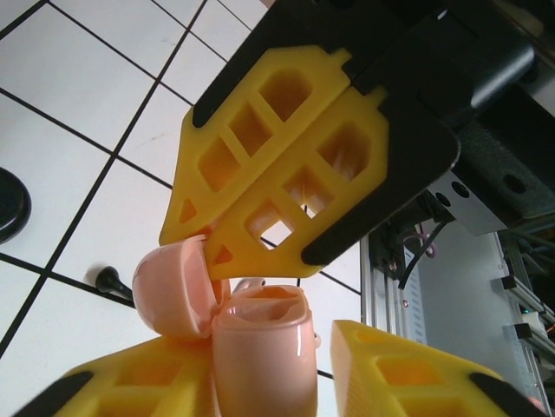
Quick one: depth of the lid at <173, 287>?
6.6 cm.
Depth to point <405, 33>, please.
6.7 cm.
Given point <61, 204> and point <427, 51>, return the one closer to the camera.
Point <427, 51>.
Say how much deeper point <531, 389> sits than point <217, 136>.
55.8 cm.
